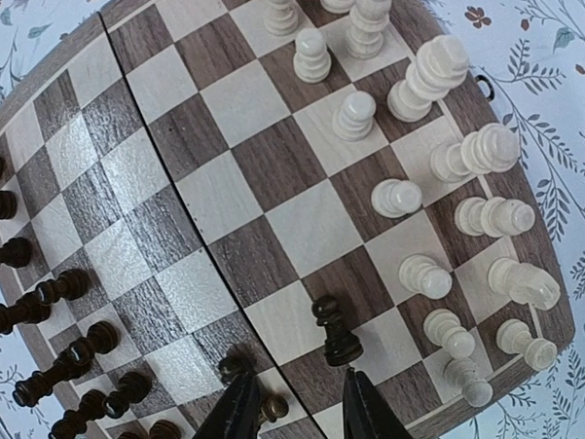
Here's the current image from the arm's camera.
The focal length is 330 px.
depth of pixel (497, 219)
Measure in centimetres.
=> 9.9 cm.
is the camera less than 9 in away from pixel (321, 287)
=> Yes.
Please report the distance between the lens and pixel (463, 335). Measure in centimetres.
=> 10.7 cm.
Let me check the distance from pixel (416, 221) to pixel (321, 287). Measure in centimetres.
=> 4.8 cm.
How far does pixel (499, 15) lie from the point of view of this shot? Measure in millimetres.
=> 148 mm.
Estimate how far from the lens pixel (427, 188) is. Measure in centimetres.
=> 13.1 cm.
